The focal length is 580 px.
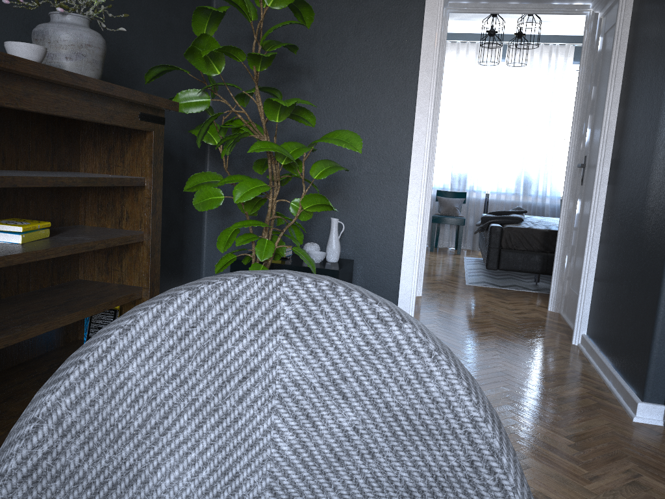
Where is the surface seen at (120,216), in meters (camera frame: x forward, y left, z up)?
(2.50, 0.92, 0.18)

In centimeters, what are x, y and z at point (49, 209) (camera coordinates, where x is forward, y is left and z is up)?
(235, 115, 20)

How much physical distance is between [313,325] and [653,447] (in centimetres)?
207

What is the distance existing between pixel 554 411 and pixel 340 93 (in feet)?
7.36

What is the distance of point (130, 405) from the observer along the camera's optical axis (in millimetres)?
545

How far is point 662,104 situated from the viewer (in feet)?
8.29

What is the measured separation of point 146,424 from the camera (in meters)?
0.55

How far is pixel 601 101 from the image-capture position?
3.81m

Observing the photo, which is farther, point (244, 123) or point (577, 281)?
point (577, 281)

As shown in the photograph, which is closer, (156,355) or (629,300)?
(156,355)

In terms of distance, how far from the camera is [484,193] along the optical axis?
311 inches

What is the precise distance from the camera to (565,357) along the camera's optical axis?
3.22m

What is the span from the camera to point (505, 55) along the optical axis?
7.82 m

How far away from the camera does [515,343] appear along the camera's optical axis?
3429 mm

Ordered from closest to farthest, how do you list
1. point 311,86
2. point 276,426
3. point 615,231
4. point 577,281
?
point 276,426 < point 615,231 < point 311,86 < point 577,281

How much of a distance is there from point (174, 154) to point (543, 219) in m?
3.77

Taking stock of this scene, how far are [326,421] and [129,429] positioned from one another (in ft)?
0.63

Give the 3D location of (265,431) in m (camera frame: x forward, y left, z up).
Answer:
(0.59, 0.07, -0.18)

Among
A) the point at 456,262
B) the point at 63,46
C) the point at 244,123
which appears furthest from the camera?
the point at 456,262

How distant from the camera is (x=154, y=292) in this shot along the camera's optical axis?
250 centimetres

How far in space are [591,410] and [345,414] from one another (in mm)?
2227

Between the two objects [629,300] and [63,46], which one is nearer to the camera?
[63,46]

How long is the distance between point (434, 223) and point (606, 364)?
15.4 feet
